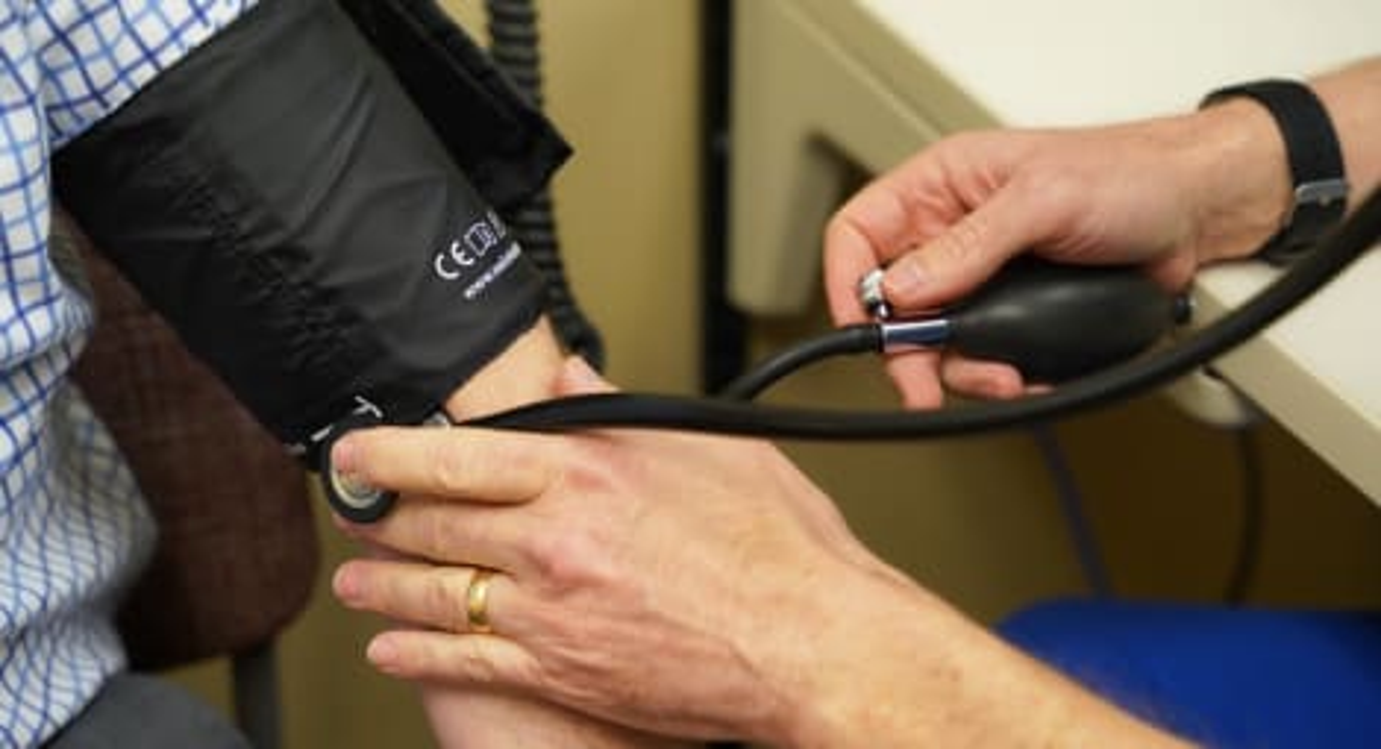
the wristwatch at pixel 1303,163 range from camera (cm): 92.9
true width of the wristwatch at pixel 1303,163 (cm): 1.8
